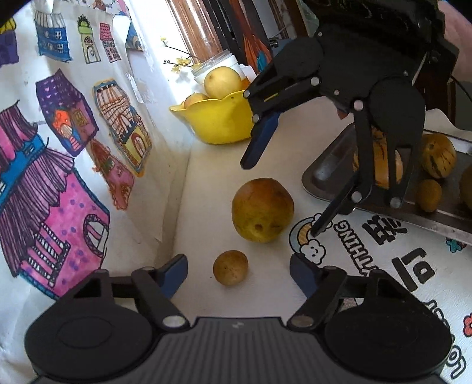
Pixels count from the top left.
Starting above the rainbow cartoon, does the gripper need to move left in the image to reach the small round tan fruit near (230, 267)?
yes

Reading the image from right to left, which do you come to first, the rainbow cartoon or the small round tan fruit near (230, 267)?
the rainbow cartoon

